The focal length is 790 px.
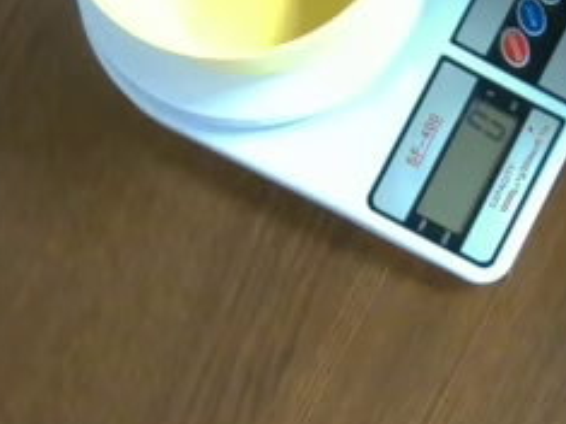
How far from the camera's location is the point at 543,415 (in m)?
0.30

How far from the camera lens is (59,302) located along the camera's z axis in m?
0.35

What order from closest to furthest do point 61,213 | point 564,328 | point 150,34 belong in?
1. point 150,34
2. point 564,328
3. point 61,213

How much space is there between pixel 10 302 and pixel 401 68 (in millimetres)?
193

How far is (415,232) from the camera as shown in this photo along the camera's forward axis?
30.3cm

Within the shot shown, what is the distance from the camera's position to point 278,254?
1.088ft

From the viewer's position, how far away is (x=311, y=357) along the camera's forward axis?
320mm

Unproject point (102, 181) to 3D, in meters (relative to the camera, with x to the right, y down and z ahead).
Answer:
(-0.077, -0.012, 0.353)

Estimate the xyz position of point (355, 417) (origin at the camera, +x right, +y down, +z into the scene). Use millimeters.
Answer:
(30, 84, 312)

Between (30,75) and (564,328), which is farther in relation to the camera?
(30,75)

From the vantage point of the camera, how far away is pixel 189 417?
0.33m

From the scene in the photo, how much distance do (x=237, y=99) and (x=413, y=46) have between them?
0.238 feet

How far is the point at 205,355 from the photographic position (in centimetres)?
32.9

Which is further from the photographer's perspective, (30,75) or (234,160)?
(30,75)

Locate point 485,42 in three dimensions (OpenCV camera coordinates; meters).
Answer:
(0.081, -0.067, 0.312)

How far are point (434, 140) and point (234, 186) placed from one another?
0.289 ft

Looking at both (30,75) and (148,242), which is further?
(30,75)

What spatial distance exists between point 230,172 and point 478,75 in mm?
111

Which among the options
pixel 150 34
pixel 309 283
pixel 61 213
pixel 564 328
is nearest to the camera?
pixel 150 34

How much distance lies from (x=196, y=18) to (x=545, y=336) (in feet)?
0.60

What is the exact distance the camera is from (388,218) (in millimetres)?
305

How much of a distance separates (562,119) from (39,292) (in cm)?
23.0

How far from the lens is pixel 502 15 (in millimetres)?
313
